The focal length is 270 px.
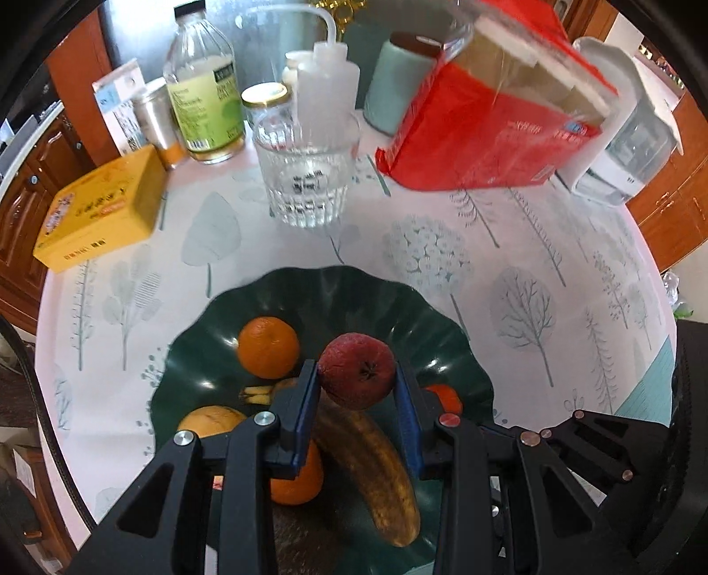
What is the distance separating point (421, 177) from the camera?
0.249 metres

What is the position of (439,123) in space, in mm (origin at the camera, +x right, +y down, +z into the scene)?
(71, -144, 180)

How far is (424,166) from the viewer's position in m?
0.233

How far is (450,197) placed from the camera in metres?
0.273

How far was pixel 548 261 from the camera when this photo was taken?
26.2cm

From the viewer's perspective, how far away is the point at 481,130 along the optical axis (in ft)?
0.576

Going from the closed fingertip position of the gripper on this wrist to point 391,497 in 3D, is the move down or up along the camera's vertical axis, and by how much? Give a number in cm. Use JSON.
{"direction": "down", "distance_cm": 8.1}

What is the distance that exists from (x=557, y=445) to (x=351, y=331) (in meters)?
0.159

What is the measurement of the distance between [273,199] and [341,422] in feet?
0.597

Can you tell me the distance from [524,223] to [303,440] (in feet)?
1.096

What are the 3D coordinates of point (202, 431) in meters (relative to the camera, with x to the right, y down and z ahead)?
(-0.082, 0.071, 0.119)

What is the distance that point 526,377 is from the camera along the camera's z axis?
0.206m

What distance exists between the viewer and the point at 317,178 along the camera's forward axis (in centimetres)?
19.0

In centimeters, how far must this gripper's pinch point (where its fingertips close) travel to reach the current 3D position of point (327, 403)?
3.1

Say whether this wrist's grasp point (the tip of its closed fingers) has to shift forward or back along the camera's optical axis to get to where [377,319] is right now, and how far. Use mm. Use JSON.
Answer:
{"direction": "forward", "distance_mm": 64}

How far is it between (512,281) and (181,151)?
0.395 m

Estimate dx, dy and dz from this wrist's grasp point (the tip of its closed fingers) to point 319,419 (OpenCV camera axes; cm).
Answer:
(-1.8, 3.2, 1.1)

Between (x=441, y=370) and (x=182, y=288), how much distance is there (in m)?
0.219

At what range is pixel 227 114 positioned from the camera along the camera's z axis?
209 mm

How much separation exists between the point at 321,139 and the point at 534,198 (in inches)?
11.70

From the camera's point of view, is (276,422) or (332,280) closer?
(276,422)

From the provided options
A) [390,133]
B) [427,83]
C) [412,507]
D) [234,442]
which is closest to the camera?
[234,442]

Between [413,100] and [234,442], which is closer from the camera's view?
[234,442]

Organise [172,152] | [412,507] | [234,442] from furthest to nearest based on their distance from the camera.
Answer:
[172,152], [412,507], [234,442]

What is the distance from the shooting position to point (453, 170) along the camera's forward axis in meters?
0.236

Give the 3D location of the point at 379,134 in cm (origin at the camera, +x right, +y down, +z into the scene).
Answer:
(3.5, -21.3, 30.4)

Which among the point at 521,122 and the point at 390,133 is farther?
the point at 390,133
